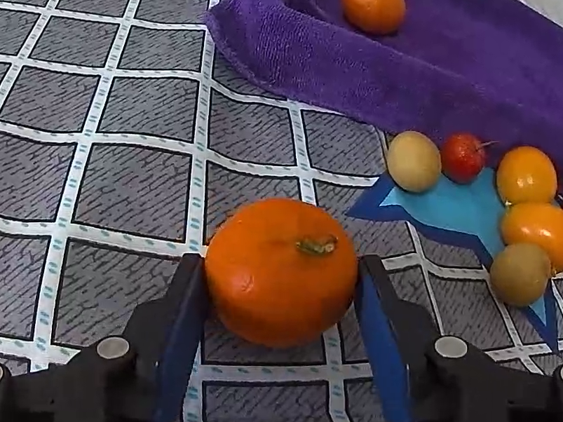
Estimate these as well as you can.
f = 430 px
### Must the purple towel at 463,62 go left or right to be in the horizontal centre of the picture?
A) left
B) right
A) left

### To be placed on the purple towel at 463,62, does the stemmed orange at 282,270 have to go down or up in the frame?
A) up
B) down
A) up

### Would getting the stemmed orange at 282,270 to the purple towel at 463,62 involve moving it closer to the camera or farther from the camera?
A) farther
B) closer
A) farther

